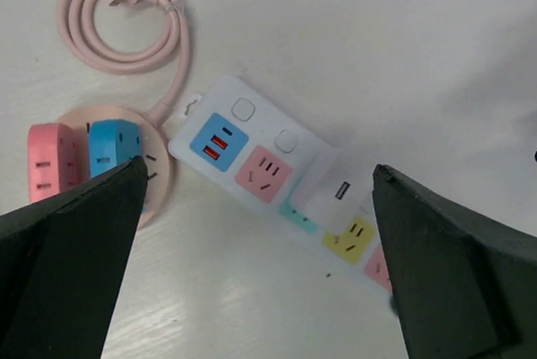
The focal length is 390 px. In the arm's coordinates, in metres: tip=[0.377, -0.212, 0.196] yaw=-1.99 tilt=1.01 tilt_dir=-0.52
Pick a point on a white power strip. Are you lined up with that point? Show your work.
White power strip: pixel (237, 139)
Going straight down, the gripper lands at: (235, 171)
Error right in the picture ≈ 0.000 m
Error up in the picture ≈ 0.025 m
Picture right, in the arm's axes = (cos(yaw), sin(yaw)) = (cos(-1.99), sin(-1.99)) = (-0.407, -0.913)
Picture up, in the arm's axes = (-sin(yaw), cos(yaw)) = (0.913, -0.407)
Move = error right × picture right + error up × picture up = 0.000 × (-0.407, -0.913) + 0.025 × (0.913, -0.407) = (0.023, -0.010) m
Goal = tip + move = (0.377, -0.212) + (0.023, -0.010) = (0.400, -0.222) m
Length of the move = √(0.023² + (-0.010)²) = 0.025 m
Lined up (within 0.02 m)? 0.025 ≥ 0.02, so no
